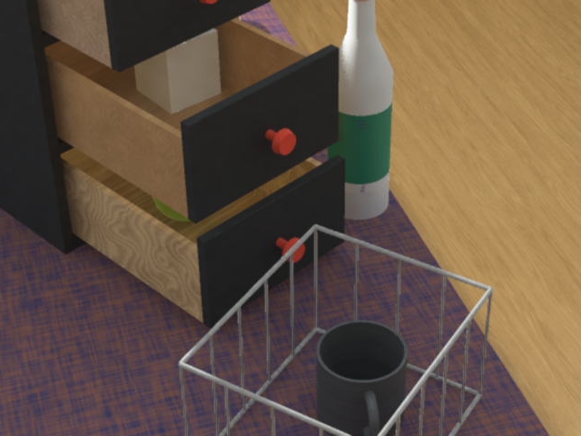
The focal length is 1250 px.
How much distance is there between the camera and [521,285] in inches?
110.75

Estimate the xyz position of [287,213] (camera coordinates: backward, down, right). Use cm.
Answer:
(-136.6, -0.4, -0.3)

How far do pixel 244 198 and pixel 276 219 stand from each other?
19.3 centimetres

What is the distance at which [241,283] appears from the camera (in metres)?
1.36

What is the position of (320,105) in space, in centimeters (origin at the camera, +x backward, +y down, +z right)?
(-134.5, -12.1, 3.2)

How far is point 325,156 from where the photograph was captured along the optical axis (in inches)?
64.67

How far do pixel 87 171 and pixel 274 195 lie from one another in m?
0.33

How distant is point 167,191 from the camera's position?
1294mm

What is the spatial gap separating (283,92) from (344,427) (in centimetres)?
34.6

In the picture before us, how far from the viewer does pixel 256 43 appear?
140.9 cm

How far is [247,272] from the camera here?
135.9 cm

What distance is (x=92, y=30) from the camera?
49.65 inches

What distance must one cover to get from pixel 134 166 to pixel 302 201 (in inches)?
7.47

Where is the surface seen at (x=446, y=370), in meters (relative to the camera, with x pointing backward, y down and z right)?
(-1.150, 0.140, 0.143)

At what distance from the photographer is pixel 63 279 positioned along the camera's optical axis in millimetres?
1449

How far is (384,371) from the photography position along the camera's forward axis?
128.0 centimetres

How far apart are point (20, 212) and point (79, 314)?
7.64 inches

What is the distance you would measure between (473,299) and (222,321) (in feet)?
5.51
